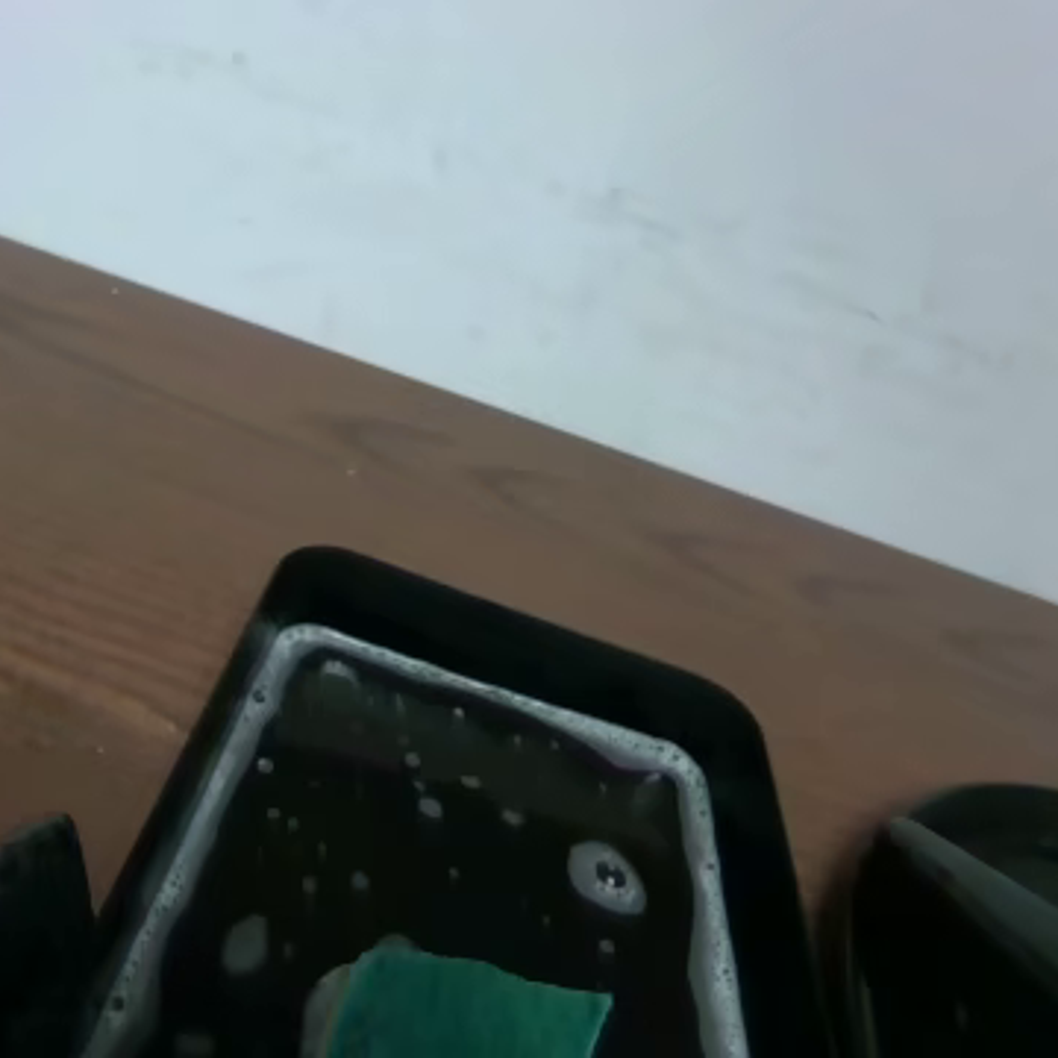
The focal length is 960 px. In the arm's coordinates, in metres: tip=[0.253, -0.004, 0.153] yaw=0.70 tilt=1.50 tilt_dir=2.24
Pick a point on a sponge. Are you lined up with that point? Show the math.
Sponge: at (430, 1003)
Where the gripper would land if lowered straight down: below the picture
Error right in the picture ≈ 0.038 m
Error up in the picture ≈ 0.073 m
Picture right, in the arm's axes = (cos(yaw), sin(yaw)) = (cos(0.70), sin(0.70)) = (0.765, 0.644)
Picture up, in the arm's axes = (-sin(yaw), cos(yaw)) = (-0.644, 0.765)
Move = error right * picture right + error up * picture up = 0.038 * (0.765, 0.644) + 0.073 * (-0.644, 0.765) = (-0.018, 0.080) m
New position = tip + move = (0.253, -0.004) + (-0.018, 0.080) = (0.235, 0.076) m
Distance to move = sqrt((-0.018)^2 + 0.080^2) = 0.082 m
Lined up (within 0.02 m)? 0.082 >= 0.02, so no
